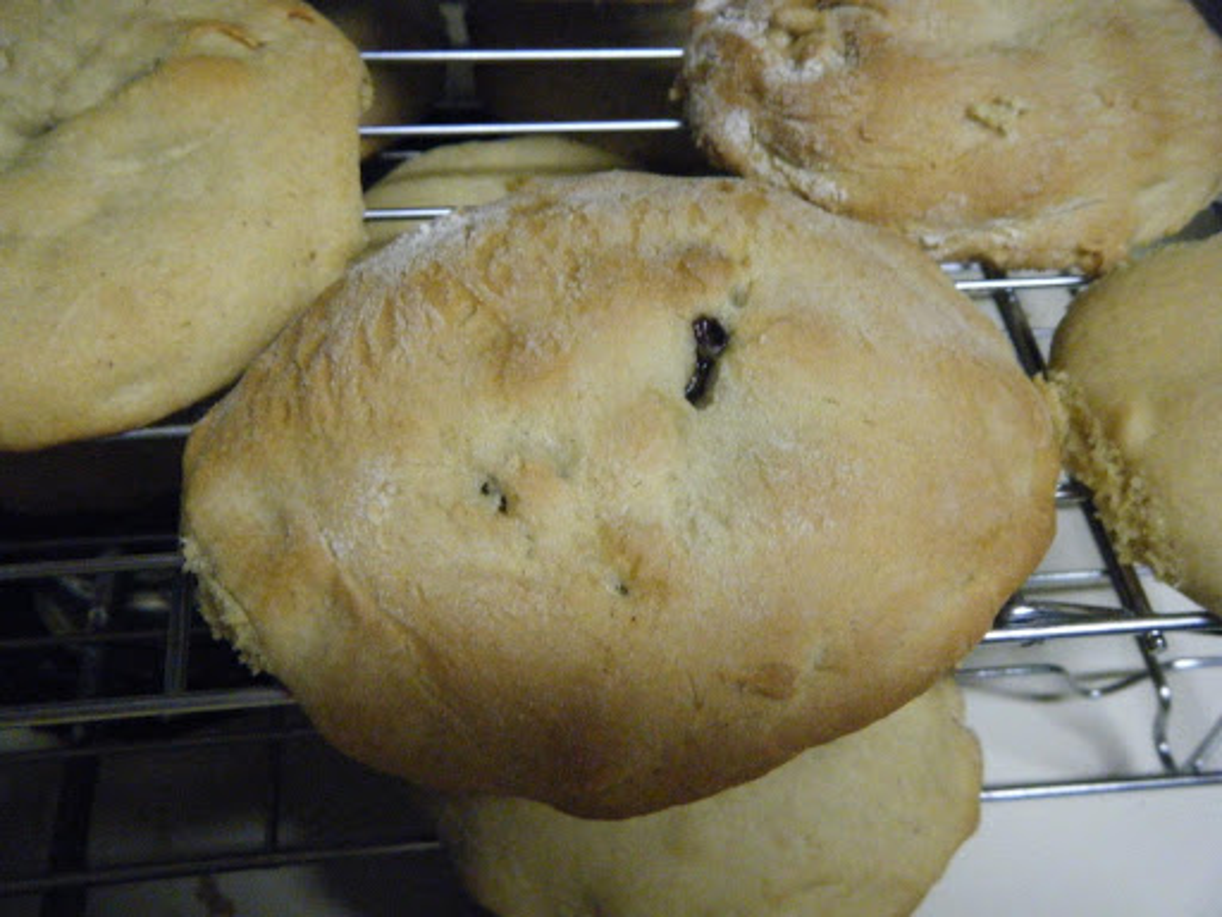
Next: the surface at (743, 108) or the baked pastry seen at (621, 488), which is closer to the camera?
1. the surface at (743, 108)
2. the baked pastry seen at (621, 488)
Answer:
2
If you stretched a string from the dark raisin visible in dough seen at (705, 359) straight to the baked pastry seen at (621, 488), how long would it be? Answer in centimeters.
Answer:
2.4 centimeters
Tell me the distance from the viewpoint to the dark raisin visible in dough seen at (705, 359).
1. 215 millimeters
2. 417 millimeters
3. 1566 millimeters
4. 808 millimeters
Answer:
1
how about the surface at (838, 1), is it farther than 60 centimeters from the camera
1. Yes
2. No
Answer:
2
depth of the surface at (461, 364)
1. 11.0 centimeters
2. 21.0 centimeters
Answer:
2
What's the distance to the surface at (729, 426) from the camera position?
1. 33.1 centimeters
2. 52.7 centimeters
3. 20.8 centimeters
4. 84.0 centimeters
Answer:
3
